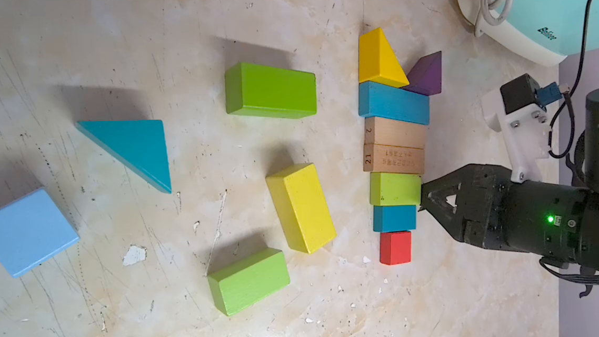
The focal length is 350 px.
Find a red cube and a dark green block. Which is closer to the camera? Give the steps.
Red cube: at (397, 241), depth ≈ 35.0 cm
Dark green block: at (270, 92), depth ≈ 24.8 cm
Compare the depths: 24.8 < 35.0
Closer: dark green block
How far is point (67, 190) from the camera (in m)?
0.201
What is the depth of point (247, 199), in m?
0.269
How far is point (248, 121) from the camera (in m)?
0.270
